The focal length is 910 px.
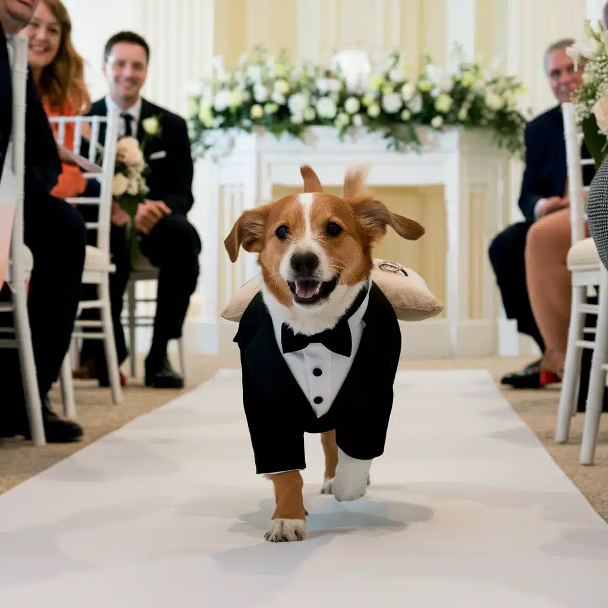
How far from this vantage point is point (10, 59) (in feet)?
8.10

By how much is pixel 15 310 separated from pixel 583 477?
1.57 m

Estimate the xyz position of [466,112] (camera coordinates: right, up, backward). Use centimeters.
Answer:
(102, 120, -567)

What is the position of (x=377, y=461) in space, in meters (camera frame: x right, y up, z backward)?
(0.20, -0.41, -2.39)

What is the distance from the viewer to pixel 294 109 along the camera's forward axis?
5656mm

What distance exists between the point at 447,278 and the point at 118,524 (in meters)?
4.47

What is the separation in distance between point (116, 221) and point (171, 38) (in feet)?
10.4

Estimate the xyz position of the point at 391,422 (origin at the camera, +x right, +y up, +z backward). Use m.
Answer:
(0.30, -0.40, -3.09)

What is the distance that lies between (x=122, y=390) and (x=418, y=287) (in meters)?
2.31

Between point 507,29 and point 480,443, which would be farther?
point 507,29

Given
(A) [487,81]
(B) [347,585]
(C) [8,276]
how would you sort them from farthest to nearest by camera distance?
(A) [487,81] → (C) [8,276] → (B) [347,585]

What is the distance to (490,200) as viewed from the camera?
6.02 m

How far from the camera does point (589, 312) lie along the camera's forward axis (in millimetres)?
2490

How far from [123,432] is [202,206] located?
4.08 meters

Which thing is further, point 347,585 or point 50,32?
point 50,32

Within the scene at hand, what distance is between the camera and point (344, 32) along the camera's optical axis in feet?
22.8

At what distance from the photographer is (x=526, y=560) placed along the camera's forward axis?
4.84 feet

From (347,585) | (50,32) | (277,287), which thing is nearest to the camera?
(347,585)

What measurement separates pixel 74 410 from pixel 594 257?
6.05 ft

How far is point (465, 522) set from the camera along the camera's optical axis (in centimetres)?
174

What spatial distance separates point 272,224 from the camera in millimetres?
1658

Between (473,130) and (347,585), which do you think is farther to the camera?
(473,130)

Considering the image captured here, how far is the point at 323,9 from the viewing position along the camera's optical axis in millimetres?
6941
